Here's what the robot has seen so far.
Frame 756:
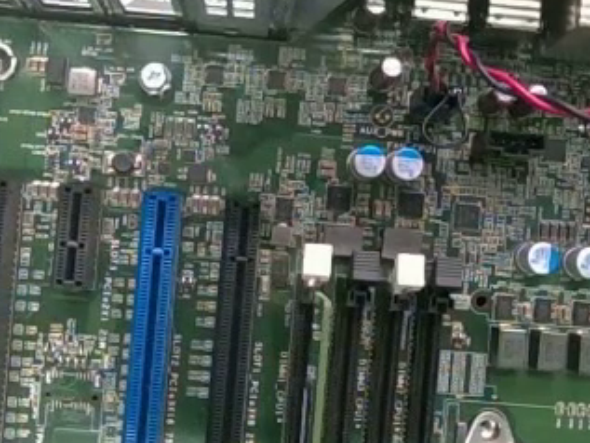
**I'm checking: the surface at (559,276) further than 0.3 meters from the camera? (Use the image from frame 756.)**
no

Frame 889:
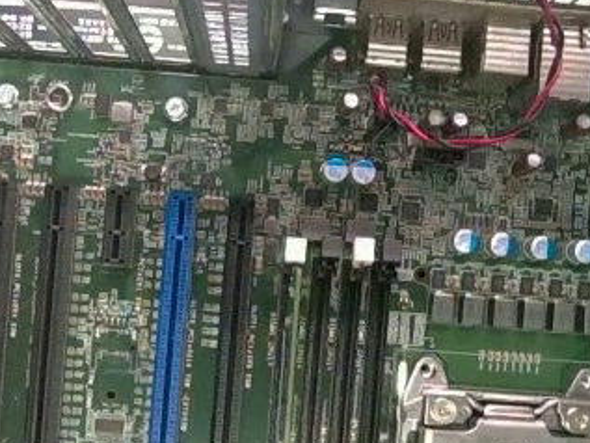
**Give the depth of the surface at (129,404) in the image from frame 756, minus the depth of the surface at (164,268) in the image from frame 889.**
-0.064 meters

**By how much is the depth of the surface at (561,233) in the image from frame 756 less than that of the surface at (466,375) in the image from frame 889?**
0.060 meters

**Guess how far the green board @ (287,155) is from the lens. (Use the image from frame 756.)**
0.189 meters

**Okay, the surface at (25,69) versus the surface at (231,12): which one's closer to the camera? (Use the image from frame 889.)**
the surface at (231,12)

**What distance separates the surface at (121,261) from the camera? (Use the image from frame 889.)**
0.245 meters

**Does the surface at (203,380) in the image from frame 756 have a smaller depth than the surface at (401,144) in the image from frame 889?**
yes

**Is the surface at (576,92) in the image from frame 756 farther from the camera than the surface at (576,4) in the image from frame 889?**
no

